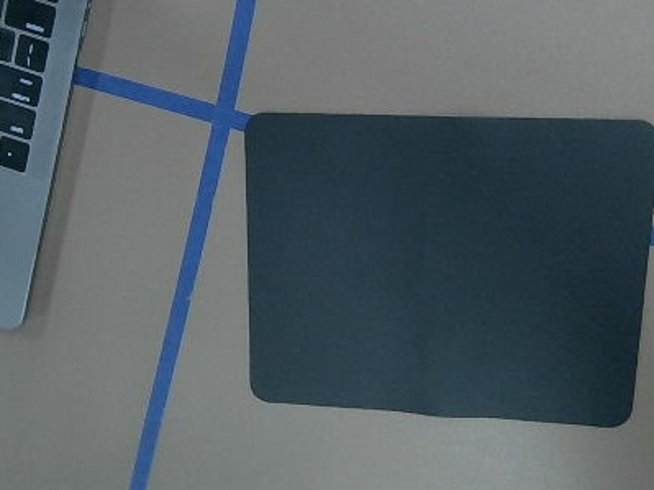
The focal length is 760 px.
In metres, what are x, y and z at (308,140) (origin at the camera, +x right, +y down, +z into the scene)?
(-0.009, -0.055, 0.392)

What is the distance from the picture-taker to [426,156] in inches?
15.17

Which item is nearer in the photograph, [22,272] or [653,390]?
[653,390]

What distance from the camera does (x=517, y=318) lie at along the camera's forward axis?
15.66 inches

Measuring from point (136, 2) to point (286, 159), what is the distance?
112 millimetres

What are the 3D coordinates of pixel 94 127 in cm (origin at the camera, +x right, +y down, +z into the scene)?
(-12.6, -6.4, 41.0)

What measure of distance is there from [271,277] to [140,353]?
0.297 feet

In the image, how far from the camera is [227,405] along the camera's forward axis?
0.43 m

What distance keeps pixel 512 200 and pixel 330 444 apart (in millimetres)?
170

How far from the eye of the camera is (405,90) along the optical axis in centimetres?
38.0

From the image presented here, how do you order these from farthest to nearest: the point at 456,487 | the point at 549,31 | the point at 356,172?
the point at 456,487 > the point at 356,172 > the point at 549,31

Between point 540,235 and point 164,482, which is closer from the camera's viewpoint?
point 540,235

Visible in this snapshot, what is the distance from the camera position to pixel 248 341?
42.3 cm

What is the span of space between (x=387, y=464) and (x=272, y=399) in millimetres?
74

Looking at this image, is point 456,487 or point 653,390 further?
point 456,487

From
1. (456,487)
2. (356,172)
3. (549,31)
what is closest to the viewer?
(549,31)

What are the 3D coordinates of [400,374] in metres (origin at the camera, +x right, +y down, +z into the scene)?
(0.040, 0.070, 0.414)

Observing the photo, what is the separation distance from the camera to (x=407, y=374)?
16.28 inches

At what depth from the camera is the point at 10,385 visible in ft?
1.48

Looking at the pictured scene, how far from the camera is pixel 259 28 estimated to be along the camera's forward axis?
383 millimetres

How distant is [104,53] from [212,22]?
6.2 cm

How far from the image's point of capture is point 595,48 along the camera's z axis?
0.36 meters

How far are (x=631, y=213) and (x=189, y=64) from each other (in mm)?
239
